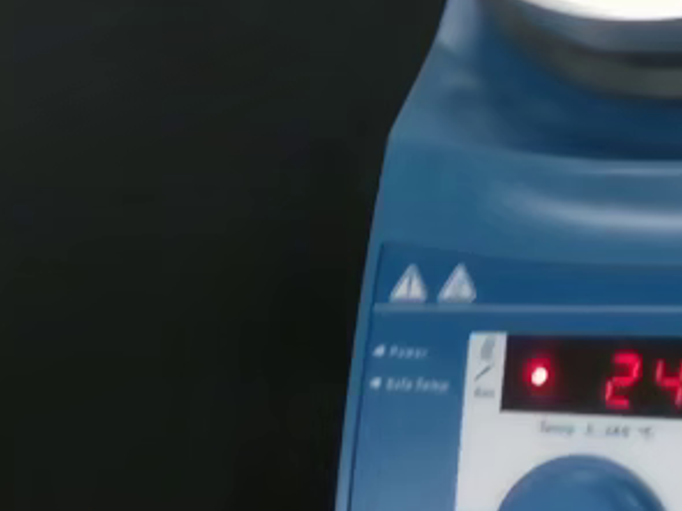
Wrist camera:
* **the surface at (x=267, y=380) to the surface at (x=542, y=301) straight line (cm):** 11
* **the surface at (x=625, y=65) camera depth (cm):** 31
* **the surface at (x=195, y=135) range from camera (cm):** 47
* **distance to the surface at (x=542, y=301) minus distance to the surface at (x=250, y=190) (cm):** -13
